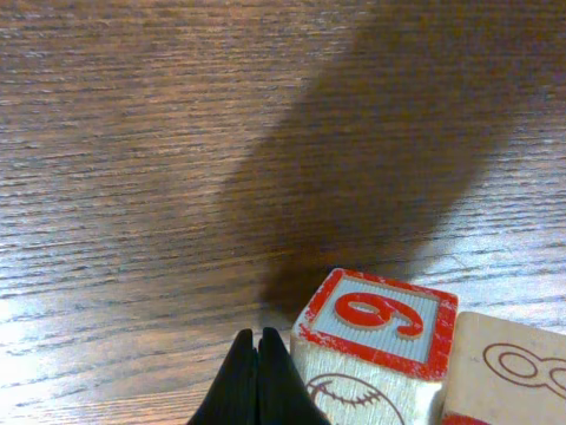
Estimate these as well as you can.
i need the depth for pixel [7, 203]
The range from the camera to pixel [7, 203] is 7.8 cm.
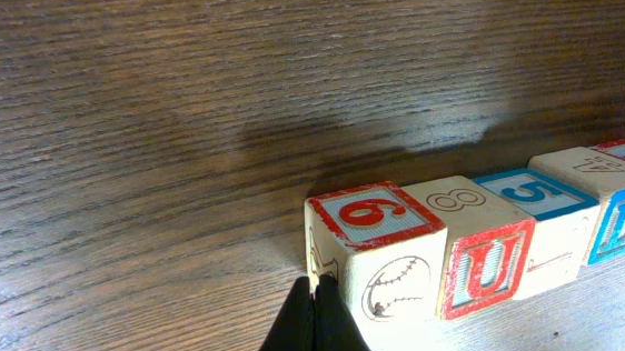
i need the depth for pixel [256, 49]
The range from the camera to pixel [256, 49] is 8.5 cm.
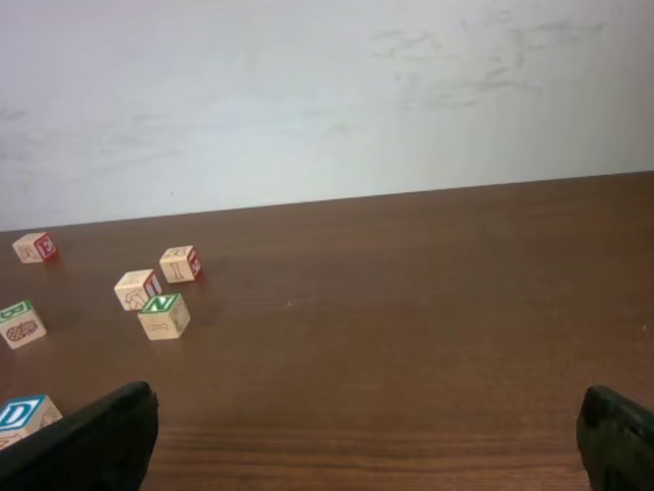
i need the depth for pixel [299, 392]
The range from the camera to pixel [299, 392] is 33.3 cm.
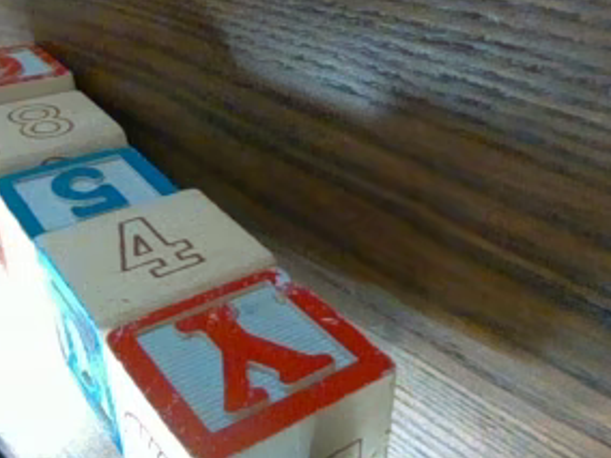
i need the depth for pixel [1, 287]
The range from the camera to pixel [1, 287] is 32.0 cm.
